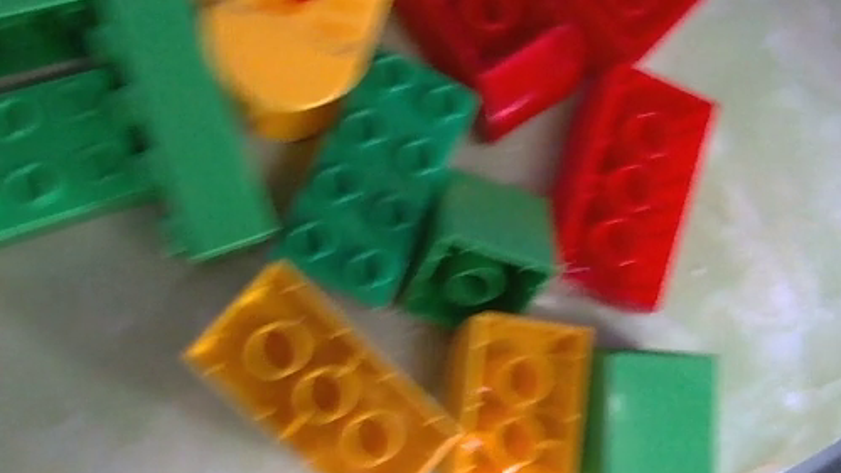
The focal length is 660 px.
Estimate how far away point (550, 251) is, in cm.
17.0
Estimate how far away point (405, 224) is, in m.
0.167
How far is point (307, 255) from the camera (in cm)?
16.2
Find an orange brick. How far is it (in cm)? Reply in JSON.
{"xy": [319, 386], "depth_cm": 16.5}
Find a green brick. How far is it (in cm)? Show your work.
Pixel: (656, 425)
Edges: (587, 424), (717, 428)
Size in the image = sqrt((717 - 587)^2 + (428 - 424)^2) = 130 px
Real size: about 3.4 cm
Depth = focal length * real size / size in the image = 660 * 3.4 / 130 = 17.3 cm
